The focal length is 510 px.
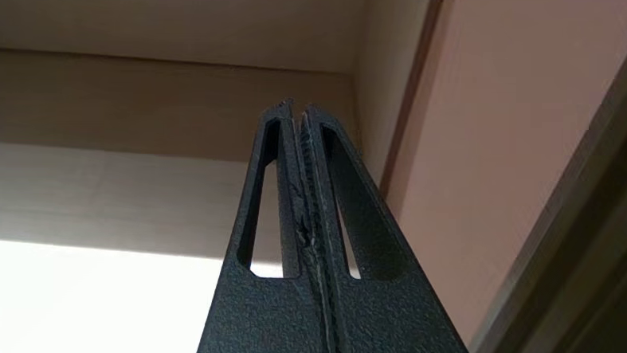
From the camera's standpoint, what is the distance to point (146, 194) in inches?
39.39

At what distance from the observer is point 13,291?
2.674 ft

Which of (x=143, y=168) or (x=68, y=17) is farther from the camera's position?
(x=68, y=17)

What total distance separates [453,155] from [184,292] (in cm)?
48.8

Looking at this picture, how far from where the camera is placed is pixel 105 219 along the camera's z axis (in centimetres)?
94.5

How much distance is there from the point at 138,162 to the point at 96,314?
1.175ft

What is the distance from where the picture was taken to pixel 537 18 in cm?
45.0

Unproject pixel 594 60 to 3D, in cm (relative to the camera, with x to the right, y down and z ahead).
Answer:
(18.7, -7.8, 36.2)

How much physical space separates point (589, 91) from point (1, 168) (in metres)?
1.040

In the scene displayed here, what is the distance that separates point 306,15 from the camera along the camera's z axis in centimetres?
128.3

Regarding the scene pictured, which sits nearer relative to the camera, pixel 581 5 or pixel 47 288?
pixel 581 5

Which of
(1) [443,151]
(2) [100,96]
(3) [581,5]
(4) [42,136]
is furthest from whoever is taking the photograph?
(2) [100,96]

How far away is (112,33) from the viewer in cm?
129.7

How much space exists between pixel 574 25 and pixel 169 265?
2.355 ft

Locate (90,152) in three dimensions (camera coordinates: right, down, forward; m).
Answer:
(-0.475, -0.051, 1.068)

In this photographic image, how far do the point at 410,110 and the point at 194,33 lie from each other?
0.703 meters

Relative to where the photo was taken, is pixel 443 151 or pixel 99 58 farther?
pixel 99 58

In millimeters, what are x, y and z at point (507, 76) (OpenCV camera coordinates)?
(183, -96, 507)

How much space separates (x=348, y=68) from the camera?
4.540 feet

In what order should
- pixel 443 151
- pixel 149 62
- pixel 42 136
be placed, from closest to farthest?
pixel 443 151, pixel 42 136, pixel 149 62

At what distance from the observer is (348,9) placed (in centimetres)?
127.6

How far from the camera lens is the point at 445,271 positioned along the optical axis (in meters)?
0.648

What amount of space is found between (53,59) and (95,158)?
1.421ft
